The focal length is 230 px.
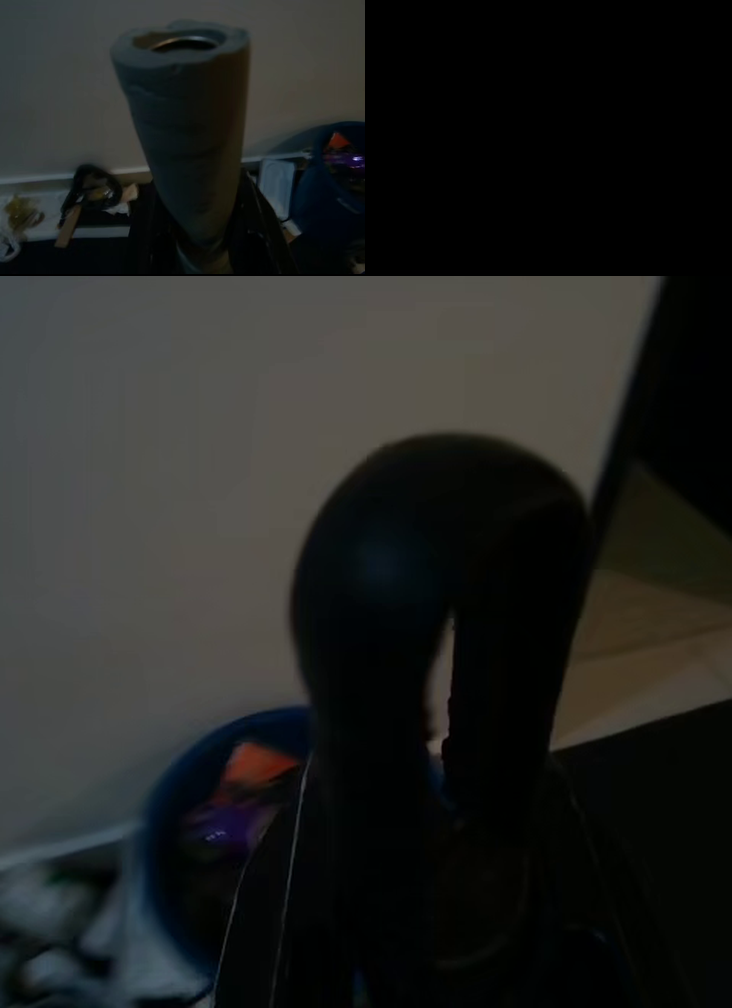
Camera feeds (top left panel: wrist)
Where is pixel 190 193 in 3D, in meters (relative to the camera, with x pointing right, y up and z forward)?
(0.002, -0.015, 0.062)

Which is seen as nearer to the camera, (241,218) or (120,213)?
(241,218)

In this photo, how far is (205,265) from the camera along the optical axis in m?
0.080

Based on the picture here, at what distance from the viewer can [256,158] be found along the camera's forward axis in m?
0.665

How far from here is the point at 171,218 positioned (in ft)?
0.212

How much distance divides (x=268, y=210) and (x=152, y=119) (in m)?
0.043

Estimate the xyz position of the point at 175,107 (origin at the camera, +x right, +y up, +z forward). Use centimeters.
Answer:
(-0.2, 0.8, 6.0)

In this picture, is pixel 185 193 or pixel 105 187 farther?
pixel 105 187

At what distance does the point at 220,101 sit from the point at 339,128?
592 mm

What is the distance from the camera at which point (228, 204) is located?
2.67 inches

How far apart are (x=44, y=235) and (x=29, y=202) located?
4.68 inches

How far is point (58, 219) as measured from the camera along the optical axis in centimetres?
66.5

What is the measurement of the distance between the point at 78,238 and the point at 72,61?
1.581 feet

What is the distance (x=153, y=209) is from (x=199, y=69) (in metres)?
0.039

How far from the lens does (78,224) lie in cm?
65.7

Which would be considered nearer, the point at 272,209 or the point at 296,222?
the point at 272,209

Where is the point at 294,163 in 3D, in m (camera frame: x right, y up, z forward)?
(0.317, -0.076, 0.667)

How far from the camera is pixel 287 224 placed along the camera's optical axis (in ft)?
2.091

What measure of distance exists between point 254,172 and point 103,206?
459 mm

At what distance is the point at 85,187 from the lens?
682 mm

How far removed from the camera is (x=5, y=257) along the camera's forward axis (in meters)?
0.618
